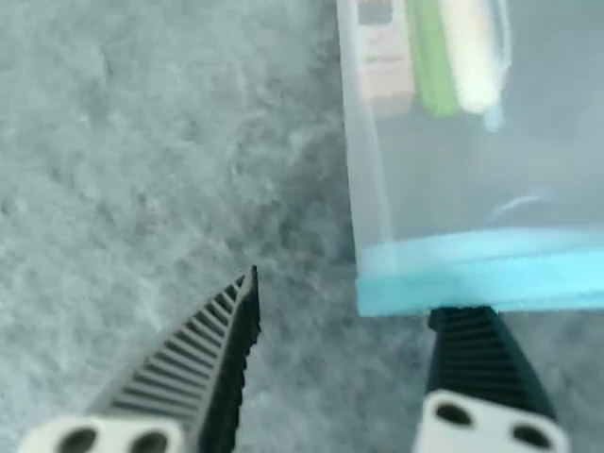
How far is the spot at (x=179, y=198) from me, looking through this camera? 15.9 centimetres
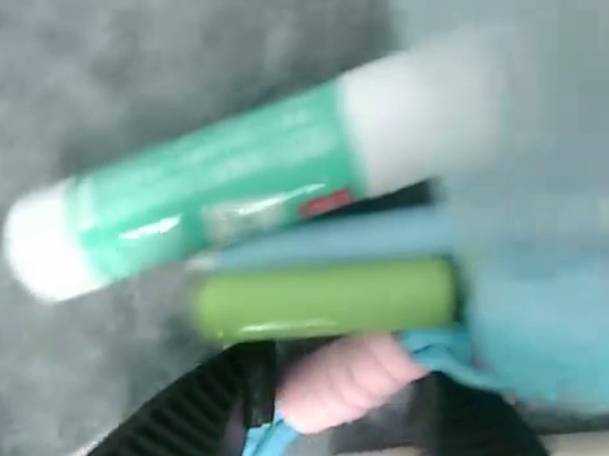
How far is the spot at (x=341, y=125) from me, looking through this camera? 9.8 centimetres
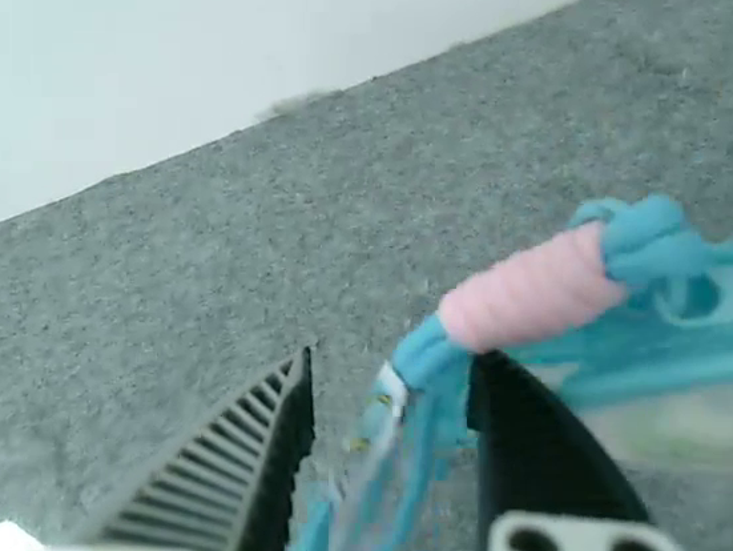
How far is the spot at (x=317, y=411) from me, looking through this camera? 32.0 centimetres
